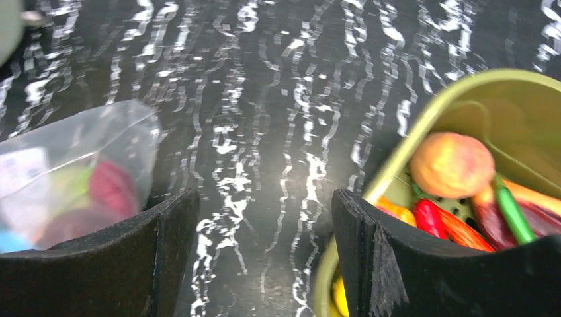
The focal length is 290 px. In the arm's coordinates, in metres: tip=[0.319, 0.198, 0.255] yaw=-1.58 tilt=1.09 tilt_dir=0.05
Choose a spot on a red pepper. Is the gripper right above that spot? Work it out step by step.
Red pepper: at (427, 211)
Going straight down, the gripper lands at: (291, 212)
Error right in the picture ≈ 0.156 m
Error up in the picture ≈ -0.003 m
Picture right, in the arm's axes = (cos(yaw), sin(yaw)) = (cos(-1.58), sin(-1.58)) = (-0.009, -1.000)
Picture up, in the arm's axes = (-sin(yaw), cos(yaw)) = (1.000, -0.009)
Move = error right * picture right + error up * picture up = 0.156 * (-0.009, -1.000) + (-0.003) * (1.000, -0.009) = (-0.004, -0.156) m
Target = tip + move = (0.319, 0.198) + (-0.004, -0.156) = (0.315, 0.042) m
Length of the move = sqrt((-0.004)^2 + (-0.156)^2) = 0.156 m
Lined up (within 0.02 m)? 0.156 >= 0.02, so no
